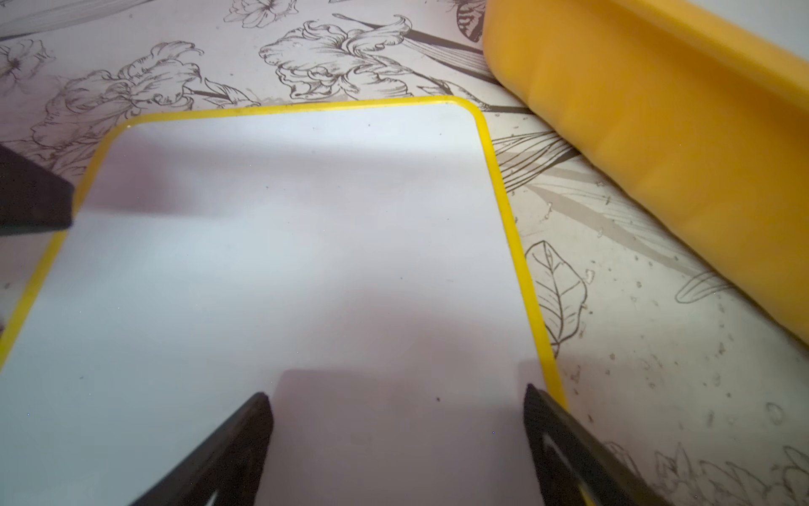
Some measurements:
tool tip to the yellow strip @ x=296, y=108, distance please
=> 16.4 centimetres.
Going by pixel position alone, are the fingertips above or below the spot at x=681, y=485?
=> Above.
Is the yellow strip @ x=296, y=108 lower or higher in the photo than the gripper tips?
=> Higher.
